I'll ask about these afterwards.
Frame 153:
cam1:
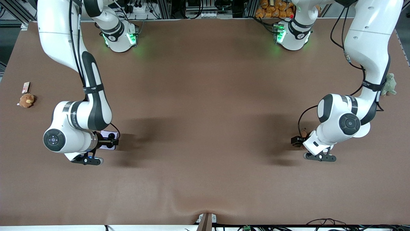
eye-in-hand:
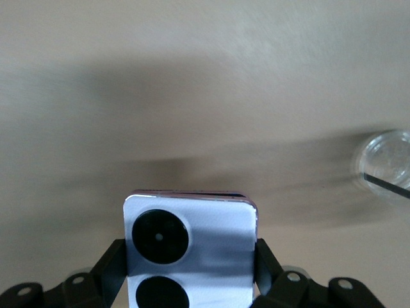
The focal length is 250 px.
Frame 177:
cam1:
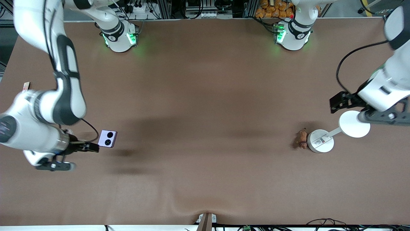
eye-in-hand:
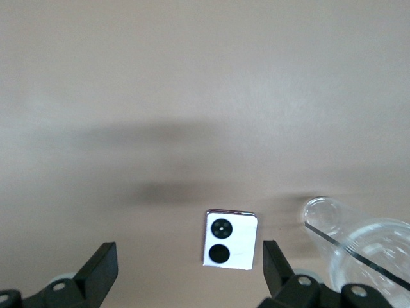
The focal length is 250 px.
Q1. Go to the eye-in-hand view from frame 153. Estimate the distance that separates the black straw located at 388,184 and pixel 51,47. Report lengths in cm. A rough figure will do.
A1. 29 centimetres

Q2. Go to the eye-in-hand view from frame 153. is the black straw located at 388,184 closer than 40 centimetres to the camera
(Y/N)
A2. Y

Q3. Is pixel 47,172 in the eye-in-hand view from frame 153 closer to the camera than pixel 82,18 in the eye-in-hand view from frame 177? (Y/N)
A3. Y

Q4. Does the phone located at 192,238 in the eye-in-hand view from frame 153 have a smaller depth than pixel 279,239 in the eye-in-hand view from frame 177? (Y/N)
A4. Y

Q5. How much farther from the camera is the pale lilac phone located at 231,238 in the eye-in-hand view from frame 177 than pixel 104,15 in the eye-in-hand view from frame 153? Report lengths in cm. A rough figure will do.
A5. 19 centimetres

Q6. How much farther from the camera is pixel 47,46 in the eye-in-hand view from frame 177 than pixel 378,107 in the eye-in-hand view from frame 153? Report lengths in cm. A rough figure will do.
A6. 14 centimetres

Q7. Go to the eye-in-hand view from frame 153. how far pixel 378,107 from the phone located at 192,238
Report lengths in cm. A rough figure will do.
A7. 19 centimetres

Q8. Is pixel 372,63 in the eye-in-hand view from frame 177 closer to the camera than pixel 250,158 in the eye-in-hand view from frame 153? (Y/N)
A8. N

